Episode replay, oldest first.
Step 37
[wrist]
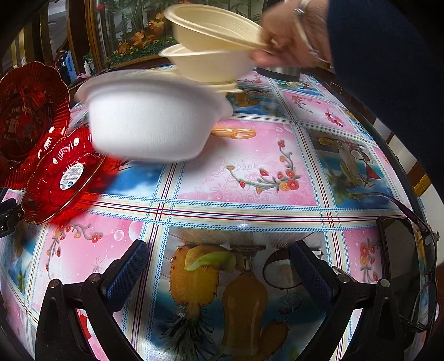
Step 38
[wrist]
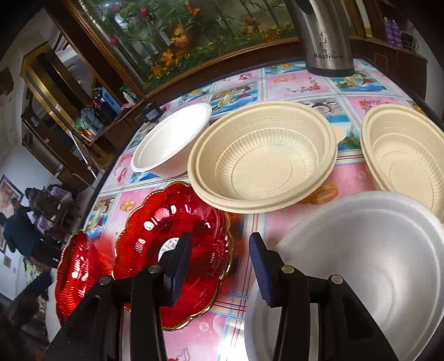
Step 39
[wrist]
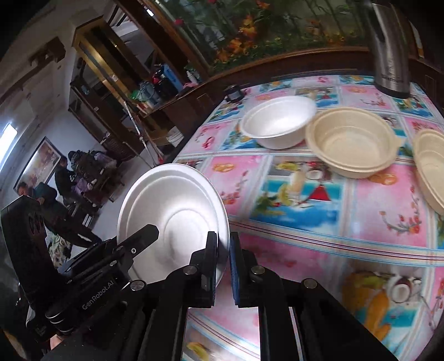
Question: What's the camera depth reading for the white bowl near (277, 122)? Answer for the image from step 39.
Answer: Depth: 13.0 inches.

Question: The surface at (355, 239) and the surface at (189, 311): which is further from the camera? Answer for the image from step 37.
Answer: The surface at (355, 239) is deeper.

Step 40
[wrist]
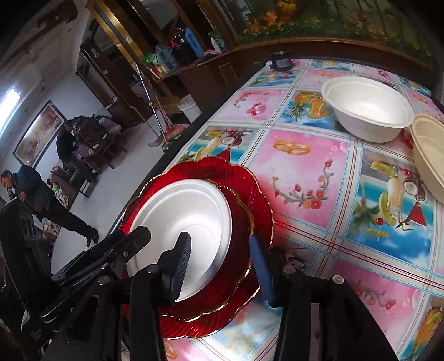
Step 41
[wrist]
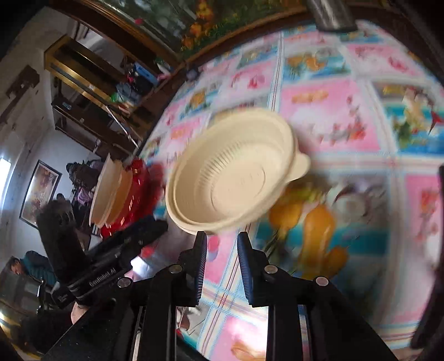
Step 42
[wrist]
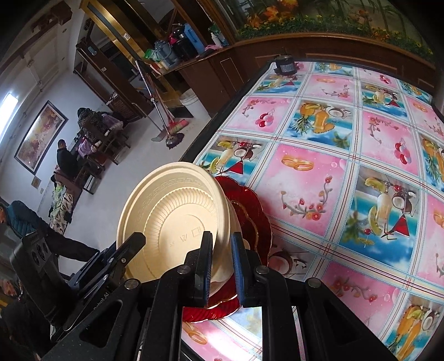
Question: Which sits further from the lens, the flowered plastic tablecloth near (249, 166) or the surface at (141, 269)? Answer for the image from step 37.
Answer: The flowered plastic tablecloth near (249, 166) is further.

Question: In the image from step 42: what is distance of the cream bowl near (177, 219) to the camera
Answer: About 7.8 inches.

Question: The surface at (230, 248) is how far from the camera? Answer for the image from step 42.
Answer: 4.8 inches or so.

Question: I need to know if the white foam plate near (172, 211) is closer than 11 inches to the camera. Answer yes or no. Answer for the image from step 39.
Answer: yes

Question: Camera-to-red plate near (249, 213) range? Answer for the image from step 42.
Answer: That's 8.0 inches.

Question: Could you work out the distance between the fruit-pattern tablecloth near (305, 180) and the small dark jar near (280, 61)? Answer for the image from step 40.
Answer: Just about 15.8 inches.

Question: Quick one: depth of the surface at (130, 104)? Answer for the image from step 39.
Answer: Somewhere near 73.0 inches.

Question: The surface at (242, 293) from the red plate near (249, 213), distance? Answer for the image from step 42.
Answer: 5.5 inches or so.

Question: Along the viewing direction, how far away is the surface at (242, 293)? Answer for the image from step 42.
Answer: That's 2.6 inches.

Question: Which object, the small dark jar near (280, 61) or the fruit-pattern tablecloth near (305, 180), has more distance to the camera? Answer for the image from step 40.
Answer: It would be the small dark jar.

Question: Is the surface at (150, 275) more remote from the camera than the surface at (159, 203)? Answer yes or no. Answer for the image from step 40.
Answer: no

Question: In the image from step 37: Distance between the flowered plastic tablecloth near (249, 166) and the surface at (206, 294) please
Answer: Close to 4.6 inches.

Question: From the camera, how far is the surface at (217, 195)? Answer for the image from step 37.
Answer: 5.5 inches.

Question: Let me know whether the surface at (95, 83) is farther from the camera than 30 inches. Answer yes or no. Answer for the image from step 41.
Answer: yes

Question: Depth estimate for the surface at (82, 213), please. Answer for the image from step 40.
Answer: Roughly 93.5 inches.

